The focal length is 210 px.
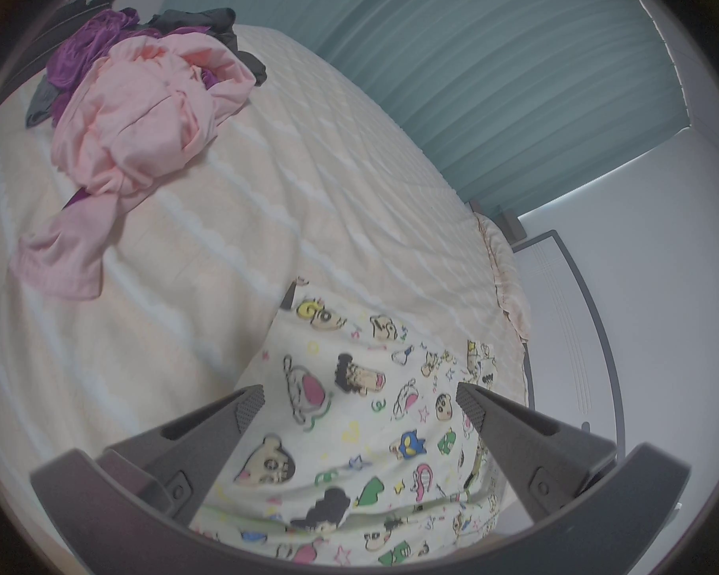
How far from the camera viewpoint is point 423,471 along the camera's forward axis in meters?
0.208

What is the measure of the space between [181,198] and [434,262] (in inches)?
17.40

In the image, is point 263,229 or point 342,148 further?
point 342,148

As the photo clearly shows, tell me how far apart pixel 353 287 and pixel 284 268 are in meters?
0.088

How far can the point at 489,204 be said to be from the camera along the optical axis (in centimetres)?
142.2

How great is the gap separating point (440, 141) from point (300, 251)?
137.8cm

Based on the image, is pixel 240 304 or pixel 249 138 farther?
pixel 249 138

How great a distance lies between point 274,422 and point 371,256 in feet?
0.770

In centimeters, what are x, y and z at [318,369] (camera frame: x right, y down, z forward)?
(-3.6, 7.3, 17.4)

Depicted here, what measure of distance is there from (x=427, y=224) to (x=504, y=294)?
573 millimetres

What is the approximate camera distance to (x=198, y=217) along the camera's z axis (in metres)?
0.154

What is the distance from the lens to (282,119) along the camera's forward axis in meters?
0.275

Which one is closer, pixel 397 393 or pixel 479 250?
pixel 397 393

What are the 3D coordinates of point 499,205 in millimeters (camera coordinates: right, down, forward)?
(1130, -667, 1400)

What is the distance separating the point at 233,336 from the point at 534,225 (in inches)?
74.00

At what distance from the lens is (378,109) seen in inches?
29.79

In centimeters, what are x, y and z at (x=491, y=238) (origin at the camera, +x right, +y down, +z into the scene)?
(74.5, -27.9, 102.2)

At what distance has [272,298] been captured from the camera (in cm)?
17.7

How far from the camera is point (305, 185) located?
0.839 feet

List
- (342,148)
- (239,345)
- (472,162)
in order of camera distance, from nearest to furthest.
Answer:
(239,345), (342,148), (472,162)

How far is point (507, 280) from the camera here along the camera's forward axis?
2.672ft

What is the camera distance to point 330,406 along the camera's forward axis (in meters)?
0.164

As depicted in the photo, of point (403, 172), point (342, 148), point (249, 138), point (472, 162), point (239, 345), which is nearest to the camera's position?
point (239, 345)
